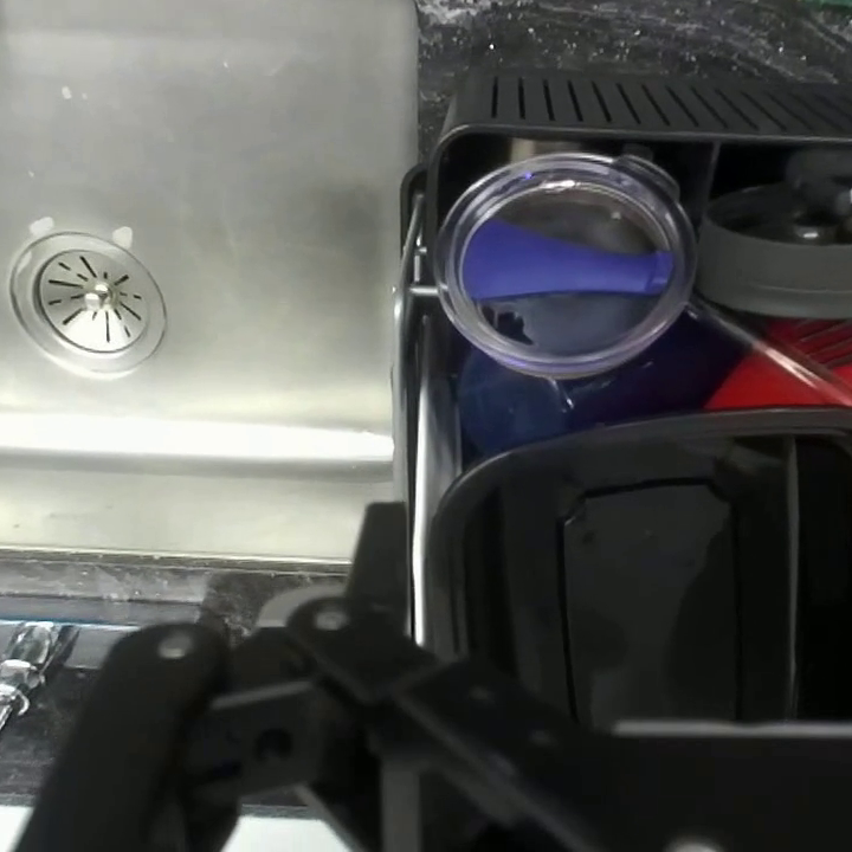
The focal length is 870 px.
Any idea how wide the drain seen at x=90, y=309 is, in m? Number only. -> 0.113
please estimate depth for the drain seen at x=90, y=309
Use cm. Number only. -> 66.5
